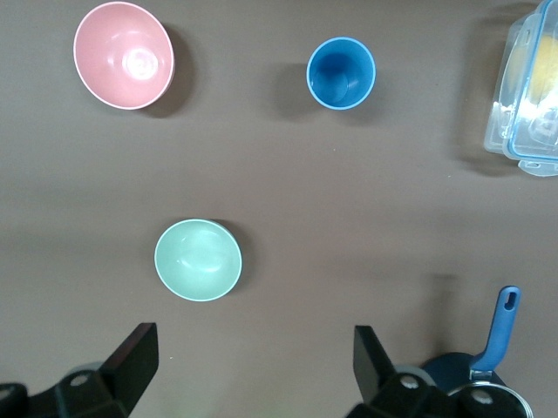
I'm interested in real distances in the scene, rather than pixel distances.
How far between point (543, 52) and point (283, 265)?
0.469 m

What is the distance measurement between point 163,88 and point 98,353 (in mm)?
494

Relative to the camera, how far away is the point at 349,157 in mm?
531

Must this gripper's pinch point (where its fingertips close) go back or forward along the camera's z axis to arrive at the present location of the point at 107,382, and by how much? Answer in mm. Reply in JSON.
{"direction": "back", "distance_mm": 52}

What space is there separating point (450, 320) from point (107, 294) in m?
0.609

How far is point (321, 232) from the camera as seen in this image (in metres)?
0.560

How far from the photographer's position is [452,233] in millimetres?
557

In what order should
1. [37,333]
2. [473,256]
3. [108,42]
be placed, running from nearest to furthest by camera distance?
1. [108,42]
2. [473,256]
3. [37,333]

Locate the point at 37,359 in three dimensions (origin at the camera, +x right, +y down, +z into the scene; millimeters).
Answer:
(-455, 279, 625)

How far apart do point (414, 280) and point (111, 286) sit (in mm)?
528

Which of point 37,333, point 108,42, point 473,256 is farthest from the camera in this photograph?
point 37,333

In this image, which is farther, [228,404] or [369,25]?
[228,404]

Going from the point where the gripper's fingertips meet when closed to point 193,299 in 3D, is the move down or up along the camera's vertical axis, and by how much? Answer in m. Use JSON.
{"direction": "down", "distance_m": 0.081}

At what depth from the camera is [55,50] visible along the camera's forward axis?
50.2cm

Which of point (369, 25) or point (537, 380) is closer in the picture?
point (369, 25)

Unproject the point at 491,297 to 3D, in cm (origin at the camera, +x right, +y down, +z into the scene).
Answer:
(36.6, 15.2, 58.2)

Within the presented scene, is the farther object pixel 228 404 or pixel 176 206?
pixel 228 404

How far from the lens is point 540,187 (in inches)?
21.17

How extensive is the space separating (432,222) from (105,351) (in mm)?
627

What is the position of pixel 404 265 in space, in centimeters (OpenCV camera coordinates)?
(20.9, 9.3, 57.1)

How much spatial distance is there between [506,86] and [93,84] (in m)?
0.574

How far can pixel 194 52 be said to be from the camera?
49.9 centimetres

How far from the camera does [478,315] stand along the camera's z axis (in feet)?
1.940

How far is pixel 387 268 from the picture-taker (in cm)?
57.3

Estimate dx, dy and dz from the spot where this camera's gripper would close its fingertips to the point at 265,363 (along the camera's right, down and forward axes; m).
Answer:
(-0.018, 0.224, 0.457)

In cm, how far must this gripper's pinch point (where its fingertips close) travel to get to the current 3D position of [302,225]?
39.8

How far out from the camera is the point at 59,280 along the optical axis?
58.8cm
